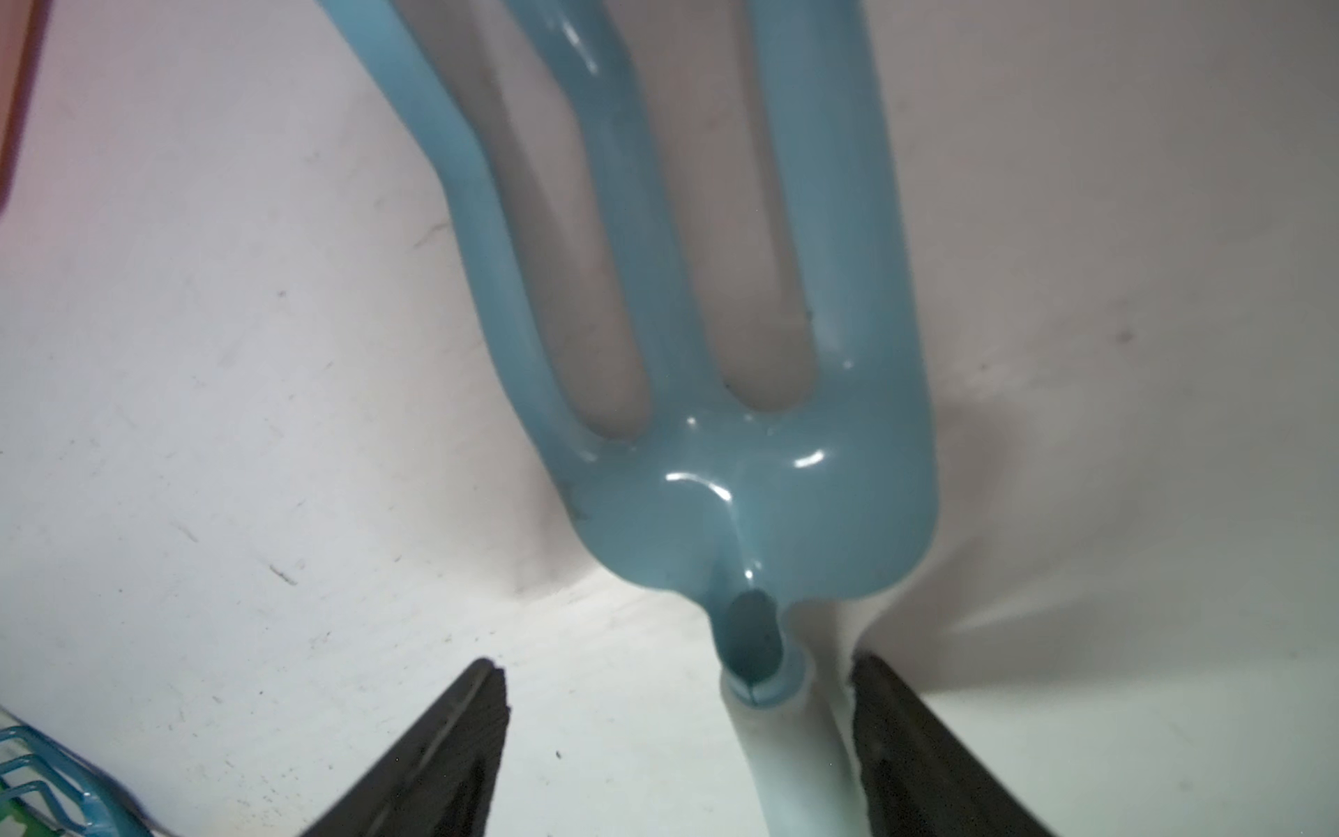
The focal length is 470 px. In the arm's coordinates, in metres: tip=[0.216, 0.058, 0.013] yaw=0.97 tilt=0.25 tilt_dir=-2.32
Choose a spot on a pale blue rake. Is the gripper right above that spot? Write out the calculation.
Pale blue rake: at (725, 470)
Going straight down, the gripper lands at: (684, 643)
Offset right in the picture ~ 0.007 m
Offset up in the picture ~ 0.046 m
Picture right, in the arm's axes = (cos(yaw), sin(yaw)) = (cos(0.97), sin(0.97)) = (0.565, 0.825)
Picture up, in the arm's axes = (-sin(yaw), cos(yaw)) = (-0.825, 0.565)
Move = offset right * picture right + offset up * picture up = 0.007 * (0.565, 0.825) + 0.046 * (-0.825, 0.565) = (-0.034, 0.032) m
Goal = tip + move = (0.216, 0.058) + (-0.034, 0.032) = (0.182, 0.090) m
Length of the move = sqrt((-0.034)**2 + 0.032**2) = 0.047 m
Lined up (within 0.02 m)? 0.047 >= 0.02, so no
